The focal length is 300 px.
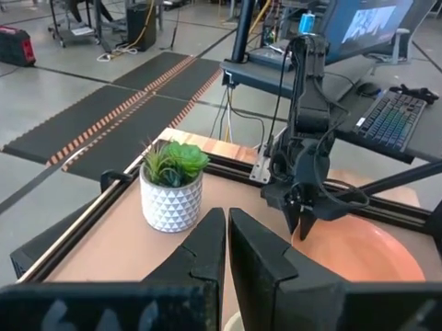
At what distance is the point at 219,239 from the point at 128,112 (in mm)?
3202

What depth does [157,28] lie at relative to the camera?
212.69 inches

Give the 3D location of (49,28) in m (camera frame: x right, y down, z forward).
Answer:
(-2.817, -2.255, 4.704)

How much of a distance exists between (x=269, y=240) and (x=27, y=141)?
291.5cm

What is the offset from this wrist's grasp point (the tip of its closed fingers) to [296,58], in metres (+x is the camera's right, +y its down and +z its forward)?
(0.158, -0.248, 0.538)

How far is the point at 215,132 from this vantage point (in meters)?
2.916

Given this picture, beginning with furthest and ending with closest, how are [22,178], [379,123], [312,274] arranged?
[22,178], [379,123], [312,274]

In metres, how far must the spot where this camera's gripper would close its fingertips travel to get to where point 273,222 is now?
0.718

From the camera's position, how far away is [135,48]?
470.2cm

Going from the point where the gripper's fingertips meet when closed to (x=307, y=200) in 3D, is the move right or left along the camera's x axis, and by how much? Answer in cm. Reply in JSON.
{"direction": "right", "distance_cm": 16.7}

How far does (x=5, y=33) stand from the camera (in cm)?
353.8

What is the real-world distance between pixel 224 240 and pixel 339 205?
20.97 inches

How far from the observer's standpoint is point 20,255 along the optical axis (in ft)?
3.184

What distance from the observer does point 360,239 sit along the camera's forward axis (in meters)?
0.788

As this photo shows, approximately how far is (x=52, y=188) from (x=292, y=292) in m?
2.326

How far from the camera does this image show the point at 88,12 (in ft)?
15.110

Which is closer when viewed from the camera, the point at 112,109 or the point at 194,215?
the point at 194,215

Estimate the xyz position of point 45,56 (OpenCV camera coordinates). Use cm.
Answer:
(-249.1, -154.9, 404.6)

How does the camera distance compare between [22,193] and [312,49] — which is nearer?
[312,49]

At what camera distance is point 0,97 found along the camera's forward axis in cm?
299.3

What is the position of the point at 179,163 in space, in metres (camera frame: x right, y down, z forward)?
(-0.091, -0.003, 0.648)

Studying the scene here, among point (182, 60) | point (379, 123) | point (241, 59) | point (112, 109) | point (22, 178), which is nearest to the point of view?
point (379, 123)

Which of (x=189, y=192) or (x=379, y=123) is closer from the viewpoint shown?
(x=189, y=192)

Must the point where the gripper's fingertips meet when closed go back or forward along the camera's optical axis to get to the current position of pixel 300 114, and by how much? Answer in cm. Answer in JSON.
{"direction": "forward", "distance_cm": 46.5}

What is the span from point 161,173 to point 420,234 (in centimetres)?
73.2

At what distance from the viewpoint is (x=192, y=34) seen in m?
5.467

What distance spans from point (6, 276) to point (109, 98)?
2235mm
